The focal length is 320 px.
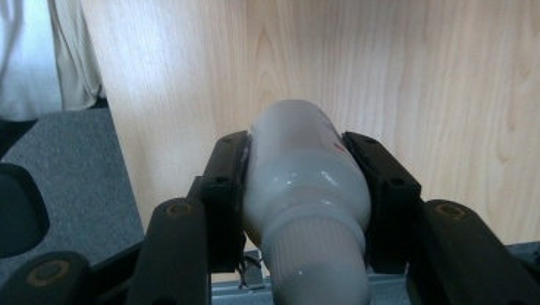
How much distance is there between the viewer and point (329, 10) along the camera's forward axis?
0.775ft

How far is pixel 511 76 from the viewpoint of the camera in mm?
274

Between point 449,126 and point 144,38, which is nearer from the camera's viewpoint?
point 144,38

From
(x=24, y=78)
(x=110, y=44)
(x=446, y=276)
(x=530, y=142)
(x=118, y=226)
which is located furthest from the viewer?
(x=118, y=226)

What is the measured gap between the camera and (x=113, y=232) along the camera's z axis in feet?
3.453

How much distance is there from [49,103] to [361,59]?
0.954 feet

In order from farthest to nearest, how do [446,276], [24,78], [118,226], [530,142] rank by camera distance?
1. [118,226]
2. [530,142]
3. [24,78]
4. [446,276]

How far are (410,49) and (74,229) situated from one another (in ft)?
3.728

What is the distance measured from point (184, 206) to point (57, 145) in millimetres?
1023

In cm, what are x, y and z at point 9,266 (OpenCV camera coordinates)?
(-87.6, 38.3, 105.7)

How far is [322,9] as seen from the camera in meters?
0.235

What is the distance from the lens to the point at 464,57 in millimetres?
263

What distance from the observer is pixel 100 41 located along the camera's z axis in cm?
22.9

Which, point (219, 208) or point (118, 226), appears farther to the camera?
point (118, 226)

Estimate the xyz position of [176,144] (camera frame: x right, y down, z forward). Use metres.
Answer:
(-0.079, -0.007, 0.268)

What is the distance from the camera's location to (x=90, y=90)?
30.0 centimetres

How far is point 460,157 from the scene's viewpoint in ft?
0.996

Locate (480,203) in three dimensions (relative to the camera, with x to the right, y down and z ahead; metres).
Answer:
(0.216, 0.052, 0.330)

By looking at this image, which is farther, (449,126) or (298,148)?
(449,126)

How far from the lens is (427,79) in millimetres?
267

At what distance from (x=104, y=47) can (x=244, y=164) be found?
0.659ft

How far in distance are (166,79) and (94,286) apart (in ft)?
0.677

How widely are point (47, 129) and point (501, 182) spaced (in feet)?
3.386
